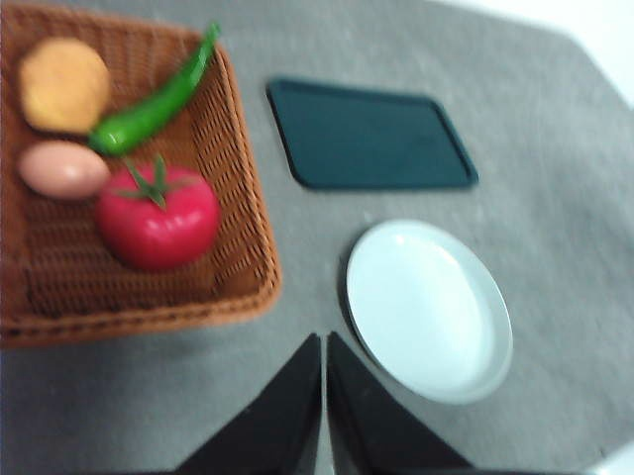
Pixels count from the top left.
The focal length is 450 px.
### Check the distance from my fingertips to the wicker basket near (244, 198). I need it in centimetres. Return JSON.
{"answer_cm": 25.3}

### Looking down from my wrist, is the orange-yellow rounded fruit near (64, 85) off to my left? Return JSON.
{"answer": true}

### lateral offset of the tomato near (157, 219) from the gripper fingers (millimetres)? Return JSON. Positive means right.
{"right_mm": -111}

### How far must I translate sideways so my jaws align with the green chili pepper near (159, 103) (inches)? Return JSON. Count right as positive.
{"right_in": -5.7}

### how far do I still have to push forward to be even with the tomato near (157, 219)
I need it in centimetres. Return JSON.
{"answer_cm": 17.8}

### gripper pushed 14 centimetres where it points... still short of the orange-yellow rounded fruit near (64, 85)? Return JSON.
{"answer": true}

